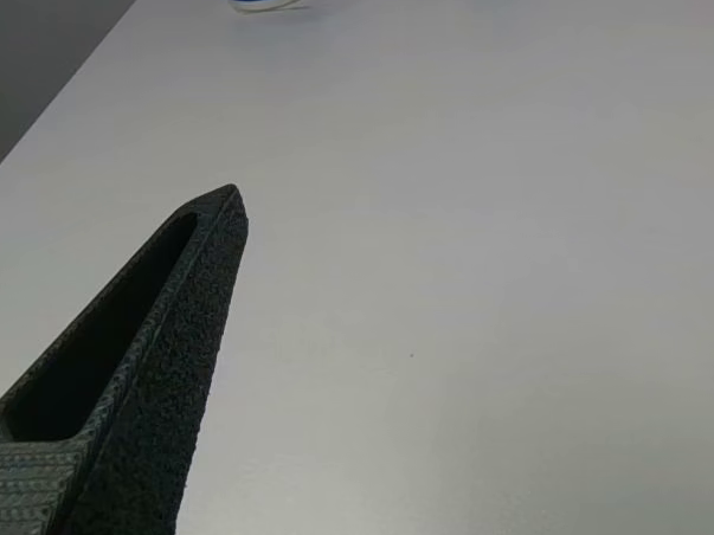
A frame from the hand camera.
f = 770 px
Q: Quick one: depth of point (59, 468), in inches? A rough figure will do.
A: 3 inches
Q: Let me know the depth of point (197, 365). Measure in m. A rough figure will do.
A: 0.11 metres
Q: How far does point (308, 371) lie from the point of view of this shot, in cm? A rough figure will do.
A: 29 centimetres
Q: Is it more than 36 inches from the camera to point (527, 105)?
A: no
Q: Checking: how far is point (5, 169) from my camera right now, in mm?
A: 443 millimetres
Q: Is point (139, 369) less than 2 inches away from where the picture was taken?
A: no
